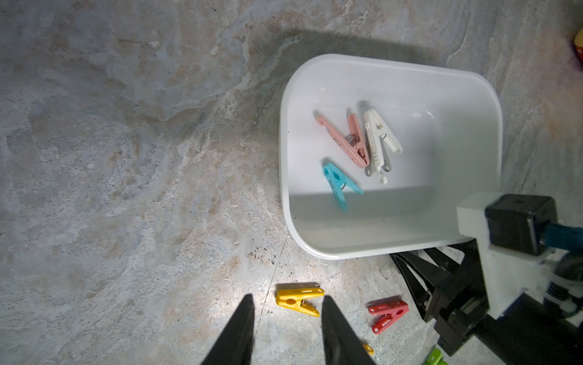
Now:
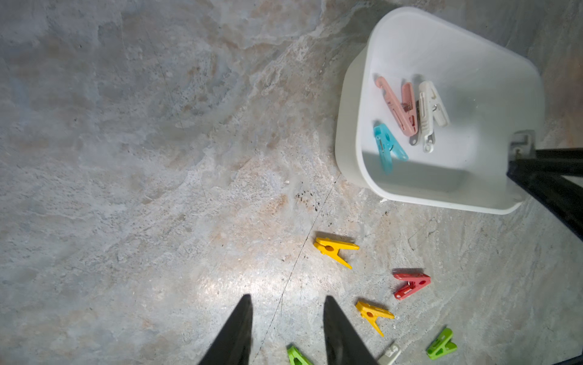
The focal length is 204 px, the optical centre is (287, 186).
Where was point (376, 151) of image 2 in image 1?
[329, 190]
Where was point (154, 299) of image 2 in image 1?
out of view
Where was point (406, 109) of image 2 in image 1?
[354, 142]
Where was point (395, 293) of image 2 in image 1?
[373, 326]
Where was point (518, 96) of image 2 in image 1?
[473, 107]
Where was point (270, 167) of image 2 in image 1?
[215, 232]
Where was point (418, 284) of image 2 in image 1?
[395, 314]
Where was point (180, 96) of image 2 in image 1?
[106, 184]
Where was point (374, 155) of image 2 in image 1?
[327, 194]
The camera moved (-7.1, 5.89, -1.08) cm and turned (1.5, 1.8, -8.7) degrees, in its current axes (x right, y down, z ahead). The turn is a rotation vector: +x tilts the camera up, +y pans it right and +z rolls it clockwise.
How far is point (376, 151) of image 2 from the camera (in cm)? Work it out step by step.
In image 1: (329, 190)
Lens distortion: small
Corrected for the turn = (329, 190) rotated by (-1.5, -1.8, 8.7) degrees = (321, 201)
Parallax in x = 321 - 376 = -55 px
Pixels from centre = 321 - 287 = 34 px
Depth = (focal length · move right - pixels from centre · move ahead) / parallax = (204 · (-7.1) - 34 · (-1.08)) / (-55) = (-1448.4 - (-36.72)) / (-55) = -1411.68 / (-55) = 25.7 cm
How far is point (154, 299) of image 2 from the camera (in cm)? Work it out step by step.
In image 1: out of view, so can't triangulate
Depth by eye ≈ 20.5 cm
